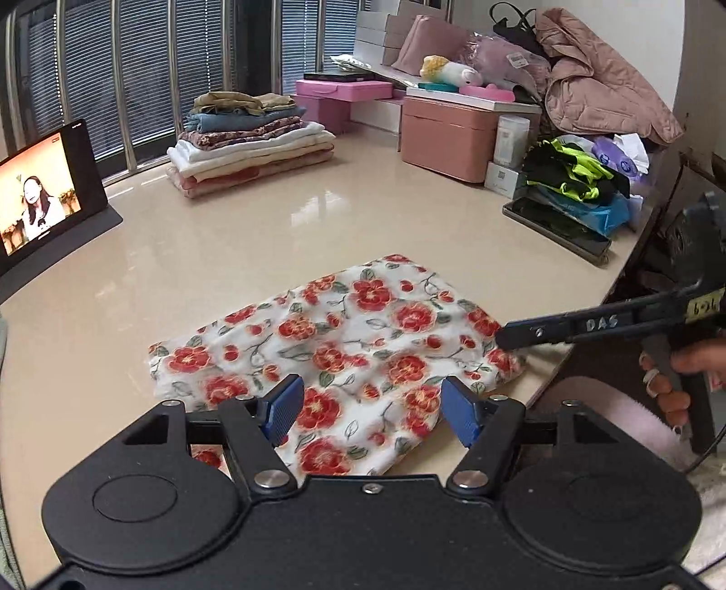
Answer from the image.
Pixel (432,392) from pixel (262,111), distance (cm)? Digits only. 53
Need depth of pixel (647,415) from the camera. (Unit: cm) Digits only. 33
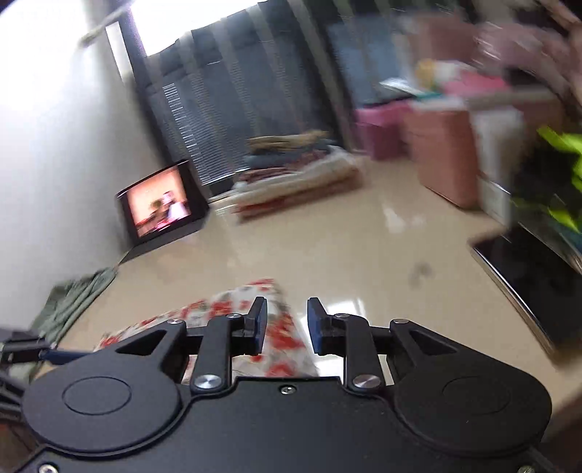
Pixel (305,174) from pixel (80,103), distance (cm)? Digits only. 83
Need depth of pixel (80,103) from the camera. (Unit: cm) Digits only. 64
